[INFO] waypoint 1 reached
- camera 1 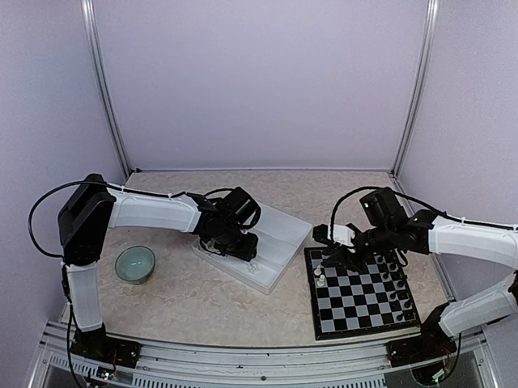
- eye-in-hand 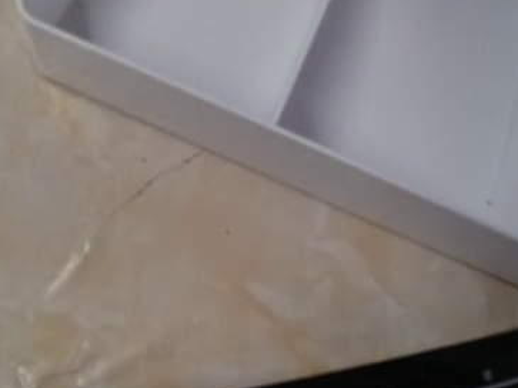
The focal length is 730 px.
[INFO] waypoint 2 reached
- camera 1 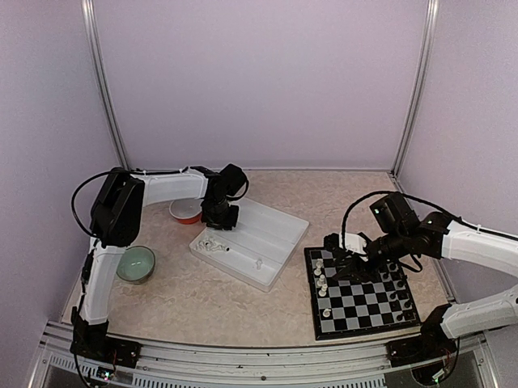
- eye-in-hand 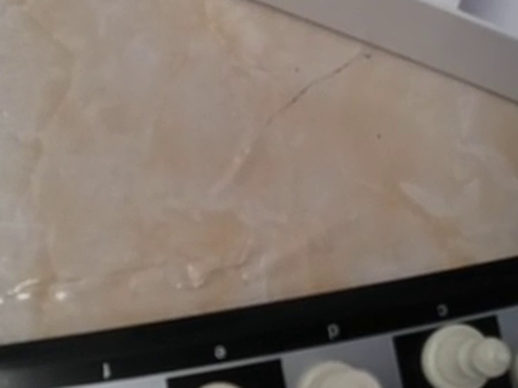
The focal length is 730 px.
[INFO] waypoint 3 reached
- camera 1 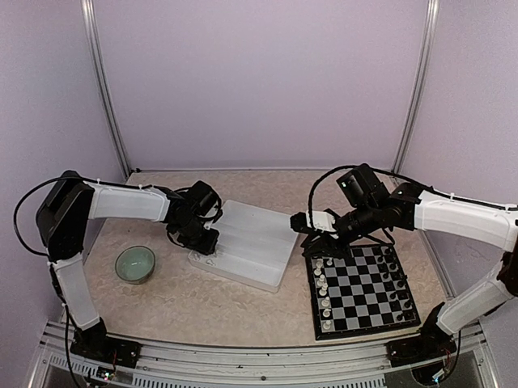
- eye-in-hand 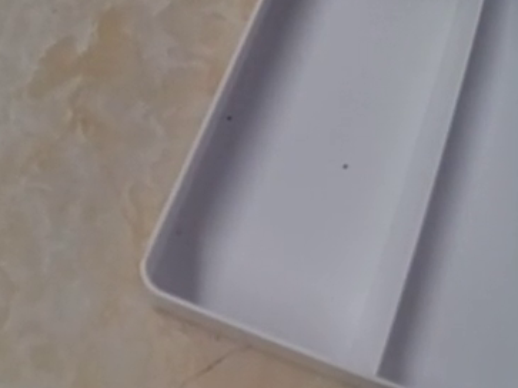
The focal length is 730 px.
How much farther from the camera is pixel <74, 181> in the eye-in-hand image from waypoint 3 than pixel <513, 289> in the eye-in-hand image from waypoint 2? 5.9 cm
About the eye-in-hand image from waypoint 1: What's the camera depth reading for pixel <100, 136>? 22.5 cm
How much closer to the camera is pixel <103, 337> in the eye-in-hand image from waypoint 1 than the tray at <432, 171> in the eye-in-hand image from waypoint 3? 7.5 cm
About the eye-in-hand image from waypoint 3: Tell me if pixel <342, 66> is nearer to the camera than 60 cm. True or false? true
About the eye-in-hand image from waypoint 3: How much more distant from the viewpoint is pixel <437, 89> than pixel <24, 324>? 4.8 cm
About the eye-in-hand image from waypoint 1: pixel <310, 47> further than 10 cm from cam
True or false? true
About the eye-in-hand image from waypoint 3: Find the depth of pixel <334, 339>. 25.9 cm
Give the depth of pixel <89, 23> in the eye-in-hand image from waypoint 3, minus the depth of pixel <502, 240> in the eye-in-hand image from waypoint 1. 8.0 cm
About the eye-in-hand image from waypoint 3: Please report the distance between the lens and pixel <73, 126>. 26.9 cm
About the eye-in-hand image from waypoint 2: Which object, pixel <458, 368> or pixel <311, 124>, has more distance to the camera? pixel <311, 124>
